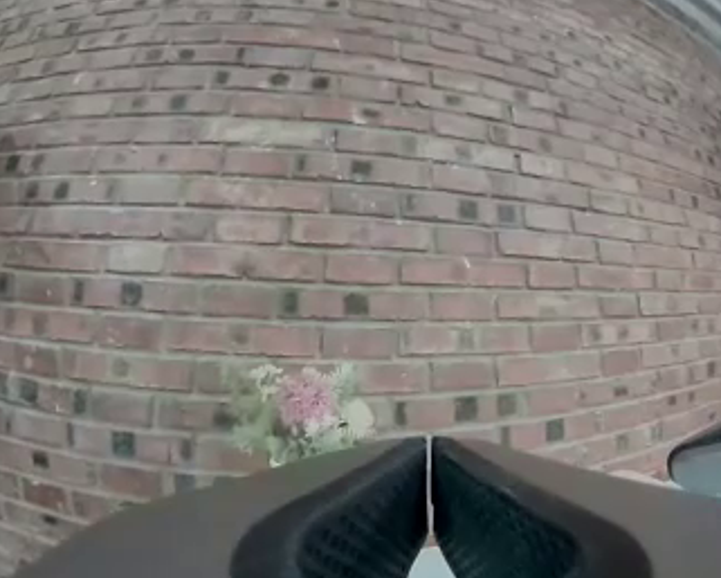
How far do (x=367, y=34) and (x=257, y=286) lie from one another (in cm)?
58.4

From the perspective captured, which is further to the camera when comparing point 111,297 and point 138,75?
point 138,75

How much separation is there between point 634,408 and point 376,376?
0.58 meters

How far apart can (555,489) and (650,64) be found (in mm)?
1433

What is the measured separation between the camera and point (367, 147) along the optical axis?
0.60m

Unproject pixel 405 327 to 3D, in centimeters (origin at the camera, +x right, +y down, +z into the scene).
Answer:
(7.3, 6.4, 55.8)

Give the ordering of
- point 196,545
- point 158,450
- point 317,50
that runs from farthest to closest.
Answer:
point 317,50
point 158,450
point 196,545

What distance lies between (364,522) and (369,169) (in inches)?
23.10

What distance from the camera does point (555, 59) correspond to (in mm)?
701

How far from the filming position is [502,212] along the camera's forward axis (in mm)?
608

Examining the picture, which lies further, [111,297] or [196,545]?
[111,297]

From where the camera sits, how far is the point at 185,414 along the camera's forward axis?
511mm

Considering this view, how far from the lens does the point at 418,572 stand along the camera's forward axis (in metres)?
0.43

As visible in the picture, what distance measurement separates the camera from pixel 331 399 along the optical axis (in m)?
0.39

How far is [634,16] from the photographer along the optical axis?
0.81 meters

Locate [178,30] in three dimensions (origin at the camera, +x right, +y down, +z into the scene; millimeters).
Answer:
(-420, -548, 612)

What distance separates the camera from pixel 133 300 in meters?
0.53

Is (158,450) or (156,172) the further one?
(156,172)

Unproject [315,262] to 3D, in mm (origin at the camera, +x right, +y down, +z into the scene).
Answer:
(-74, -44, 561)

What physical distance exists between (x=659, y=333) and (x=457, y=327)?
529 millimetres

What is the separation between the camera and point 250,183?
0.57 metres

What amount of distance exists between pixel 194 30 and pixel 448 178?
2.098ft

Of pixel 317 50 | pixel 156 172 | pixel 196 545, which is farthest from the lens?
pixel 317 50
